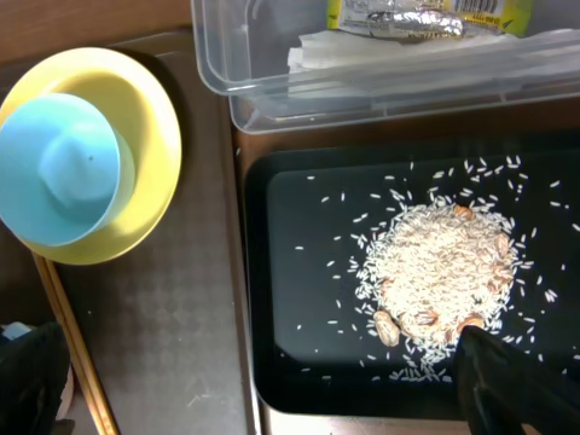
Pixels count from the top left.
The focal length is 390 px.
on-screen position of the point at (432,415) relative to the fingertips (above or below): Below.
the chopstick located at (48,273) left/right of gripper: Left.
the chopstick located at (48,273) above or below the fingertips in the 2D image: Above.
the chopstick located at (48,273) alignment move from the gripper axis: Left 7.5 in, down 4.9 in.
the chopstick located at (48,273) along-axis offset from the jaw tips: 9.0 in.
